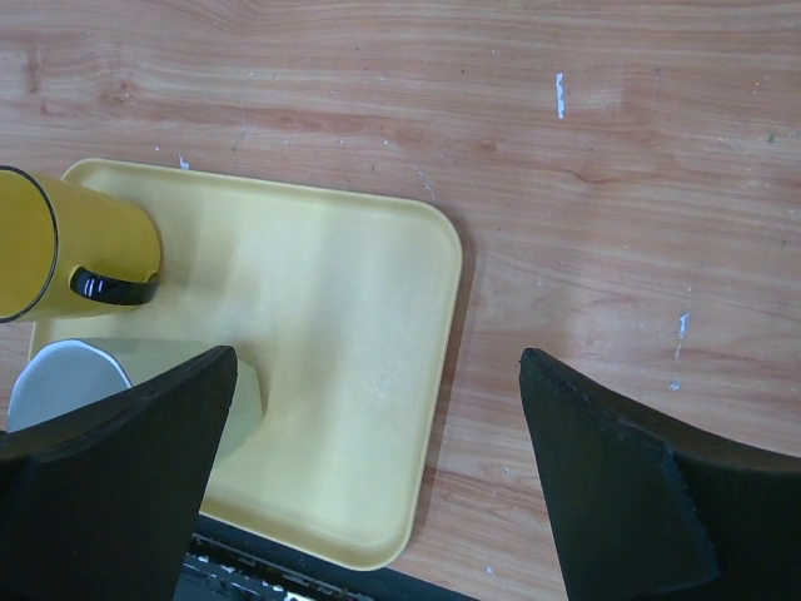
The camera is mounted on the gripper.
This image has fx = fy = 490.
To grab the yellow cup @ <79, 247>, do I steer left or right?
left
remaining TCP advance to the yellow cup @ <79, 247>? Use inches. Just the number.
4.5
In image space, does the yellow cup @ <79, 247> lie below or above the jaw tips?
above
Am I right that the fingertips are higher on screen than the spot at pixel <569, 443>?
yes
